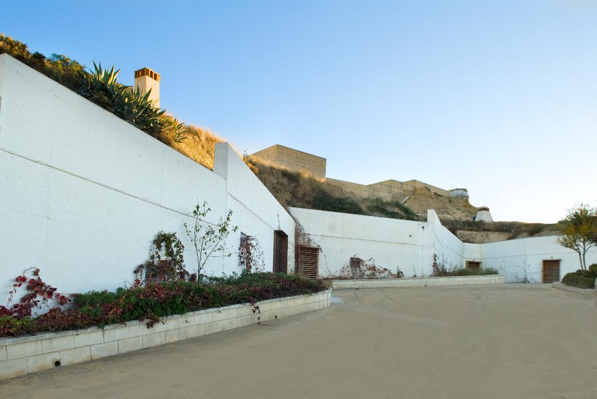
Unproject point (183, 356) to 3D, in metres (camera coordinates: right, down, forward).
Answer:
(-1.50, 2.04, 6.01)

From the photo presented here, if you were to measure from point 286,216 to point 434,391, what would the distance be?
1343 cm

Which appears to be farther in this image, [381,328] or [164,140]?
[164,140]

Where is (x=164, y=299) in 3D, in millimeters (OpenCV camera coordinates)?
(-1952, 1448, 6723)

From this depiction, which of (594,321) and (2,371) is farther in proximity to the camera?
(594,321)

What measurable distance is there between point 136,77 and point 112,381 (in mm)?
12704

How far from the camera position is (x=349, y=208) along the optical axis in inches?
1053

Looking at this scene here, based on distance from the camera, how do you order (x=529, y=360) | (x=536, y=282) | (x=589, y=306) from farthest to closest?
1. (x=536, y=282)
2. (x=589, y=306)
3. (x=529, y=360)

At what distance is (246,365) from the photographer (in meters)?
5.66

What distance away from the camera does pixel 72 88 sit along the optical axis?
10.5 metres

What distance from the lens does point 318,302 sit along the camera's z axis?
11289 mm

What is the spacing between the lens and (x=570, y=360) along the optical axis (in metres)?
6.13

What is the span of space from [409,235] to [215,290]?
1670cm

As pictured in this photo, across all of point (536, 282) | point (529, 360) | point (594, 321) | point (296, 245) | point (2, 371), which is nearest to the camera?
point (2, 371)

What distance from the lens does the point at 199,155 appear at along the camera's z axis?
1466 cm

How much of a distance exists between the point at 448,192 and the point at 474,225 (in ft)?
40.2

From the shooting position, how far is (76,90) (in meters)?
10.4

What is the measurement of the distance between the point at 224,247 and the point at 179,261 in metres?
2.05

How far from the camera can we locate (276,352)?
646 cm

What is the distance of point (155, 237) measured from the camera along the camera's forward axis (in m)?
8.01

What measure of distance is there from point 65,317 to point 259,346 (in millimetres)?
2670

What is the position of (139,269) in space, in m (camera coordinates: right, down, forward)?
(-2.58, 1.13, 7.49)

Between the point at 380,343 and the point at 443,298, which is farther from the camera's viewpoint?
the point at 443,298
